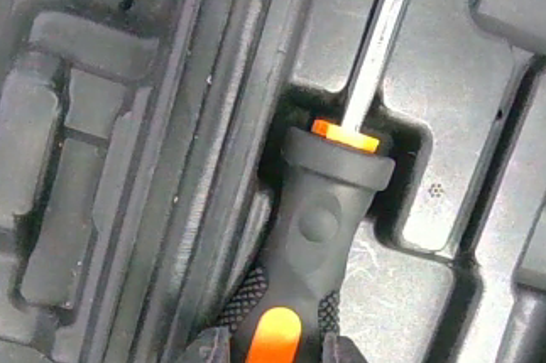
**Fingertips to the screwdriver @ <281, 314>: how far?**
1.0 cm.

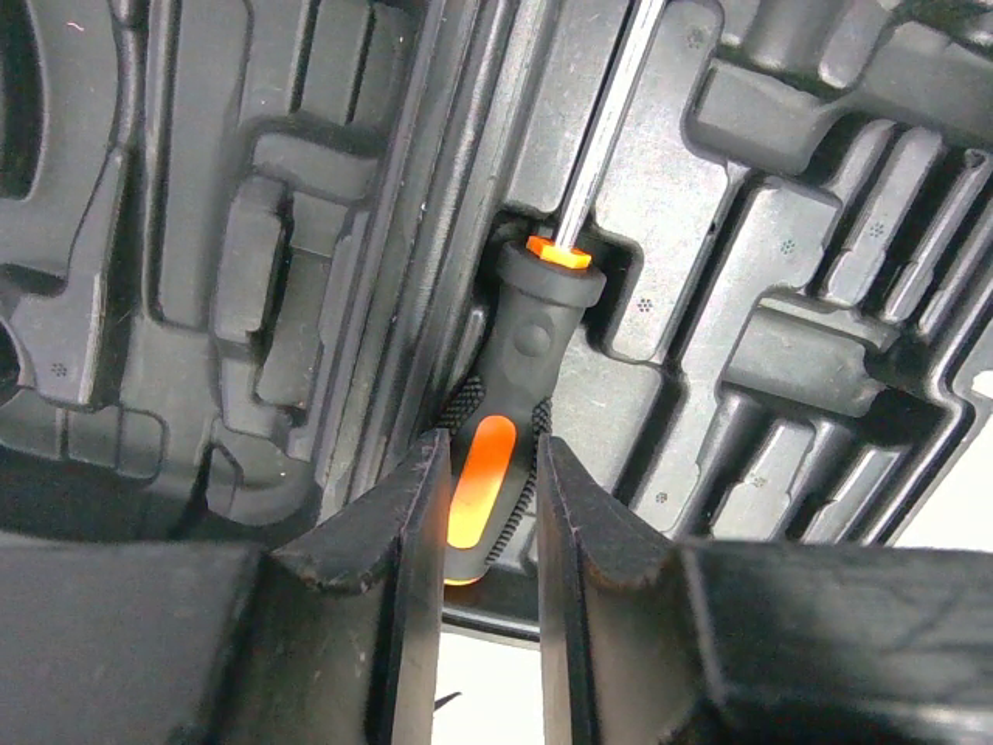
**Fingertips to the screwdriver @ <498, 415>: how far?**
1.1 cm.

